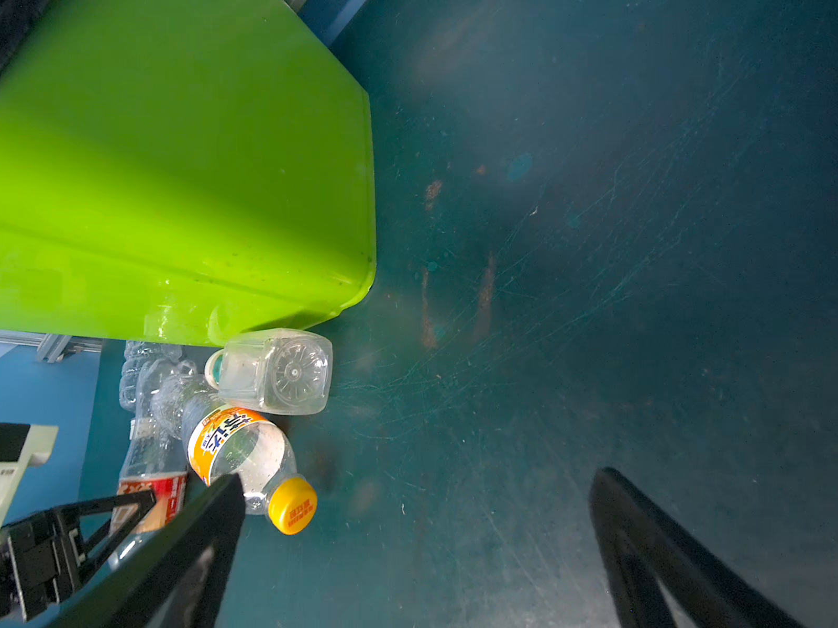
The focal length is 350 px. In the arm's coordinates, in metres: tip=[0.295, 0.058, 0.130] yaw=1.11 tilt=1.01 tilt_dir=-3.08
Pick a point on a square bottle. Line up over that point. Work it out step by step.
Square bottle: at (276, 372)
Going straight down, the gripper lands at: (547, 460)
Offset right in the picture ≈ -0.167 m
Offset up in the picture ≈ 0.051 m
Picture right, in the arm's axes = (cos(yaw), sin(yaw)) = (cos(1.11), sin(1.11)) = (0.445, 0.896)
Picture up, in the arm's axes = (-sin(yaw), cos(yaw)) = (-0.896, 0.445)
Move = offset right × picture right + offset up × picture up = -0.167 × (0.445, 0.896) + 0.051 × (-0.896, 0.445) = (-0.120, -0.127) m
Target = tip + move = (0.295, 0.058) + (-0.120, -0.127) = (0.175, -0.069) m
Length of the move = √((-0.120)² + (-0.127)²) = 0.175 m
Lined up to begin with (within 0.02 m)? 0.175 ≥ 0.02, so no
